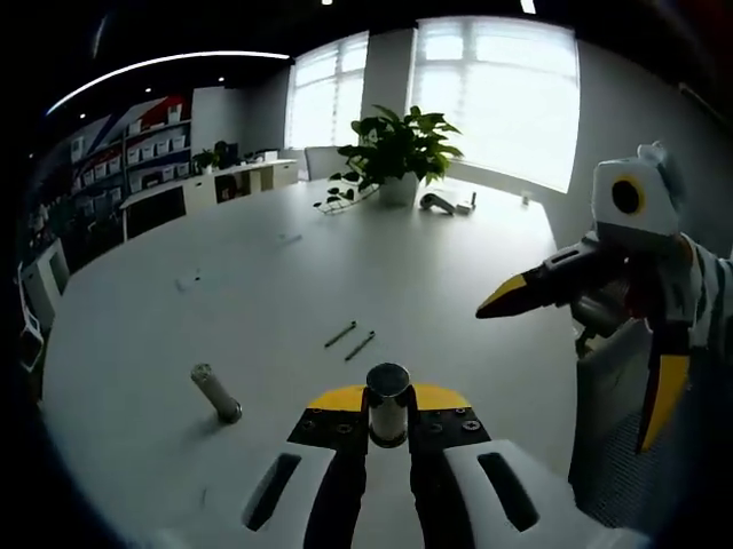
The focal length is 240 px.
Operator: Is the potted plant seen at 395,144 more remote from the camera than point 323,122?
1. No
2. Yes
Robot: 1
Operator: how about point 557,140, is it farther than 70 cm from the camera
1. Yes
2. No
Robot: 1
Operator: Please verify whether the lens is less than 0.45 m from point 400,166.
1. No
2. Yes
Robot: 1
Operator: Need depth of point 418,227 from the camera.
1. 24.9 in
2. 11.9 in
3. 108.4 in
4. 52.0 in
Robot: 1
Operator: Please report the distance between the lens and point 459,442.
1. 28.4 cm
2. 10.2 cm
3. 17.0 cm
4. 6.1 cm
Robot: 4
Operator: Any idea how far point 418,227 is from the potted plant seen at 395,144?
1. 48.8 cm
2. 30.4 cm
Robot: 2
